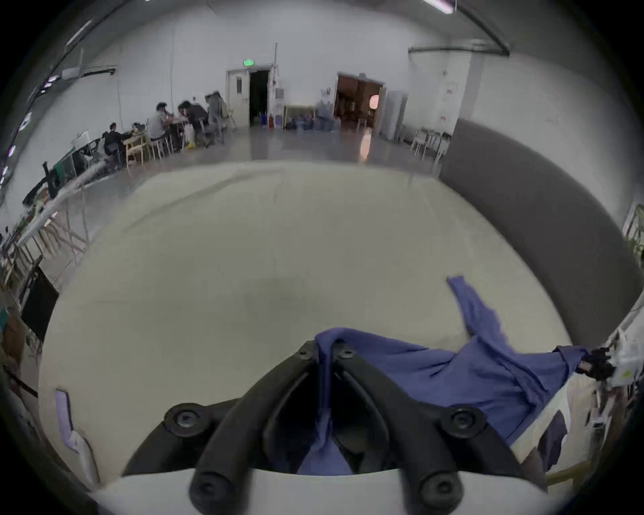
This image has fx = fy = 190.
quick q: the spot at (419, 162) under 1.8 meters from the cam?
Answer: no
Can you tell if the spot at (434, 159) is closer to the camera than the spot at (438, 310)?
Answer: no
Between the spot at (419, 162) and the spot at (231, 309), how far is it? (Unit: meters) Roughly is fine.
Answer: Best guess: 5.1 meters.
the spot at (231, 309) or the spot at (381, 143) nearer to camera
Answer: It looks like the spot at (231, 309) is nearer.
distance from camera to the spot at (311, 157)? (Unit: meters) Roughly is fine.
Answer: About 2.9 meters from the camera.
